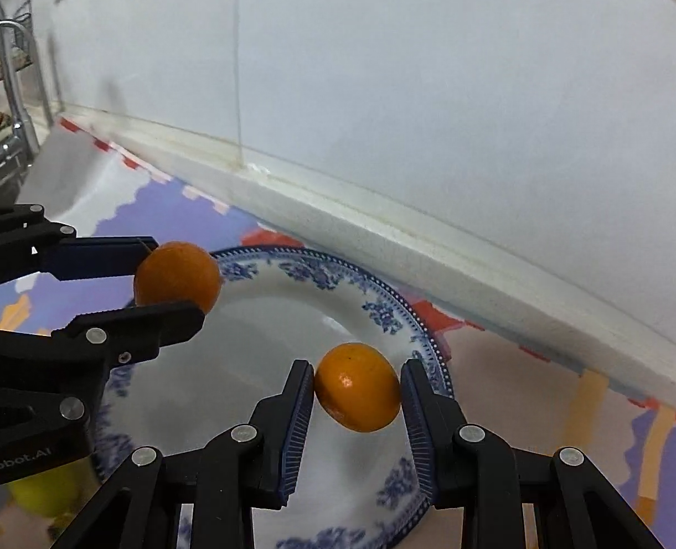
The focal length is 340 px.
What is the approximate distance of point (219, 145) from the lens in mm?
276

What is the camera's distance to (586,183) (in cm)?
14.5

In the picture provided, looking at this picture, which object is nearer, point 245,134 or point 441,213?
point 441,213

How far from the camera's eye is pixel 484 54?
0.442ft

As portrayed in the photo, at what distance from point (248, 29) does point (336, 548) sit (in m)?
0.313

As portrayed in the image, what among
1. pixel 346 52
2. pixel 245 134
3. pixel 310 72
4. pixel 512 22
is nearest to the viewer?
pixel 512 22

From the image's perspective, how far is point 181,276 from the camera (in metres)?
0.128

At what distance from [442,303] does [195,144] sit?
26.2 centimetres

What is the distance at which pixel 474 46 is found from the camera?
0.443 ft

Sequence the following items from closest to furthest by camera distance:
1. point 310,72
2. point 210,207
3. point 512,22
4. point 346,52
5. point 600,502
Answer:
1. point 600,502
2. point 512,22
3. point 346,52
4. point 310,72
5. point 210,207

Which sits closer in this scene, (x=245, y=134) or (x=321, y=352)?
(x=321, y=352)

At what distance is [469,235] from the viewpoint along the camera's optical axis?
208 mm

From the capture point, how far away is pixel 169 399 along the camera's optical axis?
17.2cm

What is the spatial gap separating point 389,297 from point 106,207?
302 millimetres

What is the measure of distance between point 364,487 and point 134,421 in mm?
132

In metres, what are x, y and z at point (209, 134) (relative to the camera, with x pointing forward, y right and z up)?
(0.276, -0.118, 0.126)

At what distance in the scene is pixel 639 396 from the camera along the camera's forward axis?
0.173m

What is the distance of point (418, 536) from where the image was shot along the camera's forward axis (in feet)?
0.435

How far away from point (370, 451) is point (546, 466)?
118mm

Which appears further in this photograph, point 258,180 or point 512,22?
point 258,180

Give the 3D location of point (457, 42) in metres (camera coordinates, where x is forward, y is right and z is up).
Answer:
(0.138, 0.059, 0.120)

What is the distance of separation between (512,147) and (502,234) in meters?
0.057

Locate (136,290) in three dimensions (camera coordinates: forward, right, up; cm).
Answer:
(12.8, -8.7, -0.7)
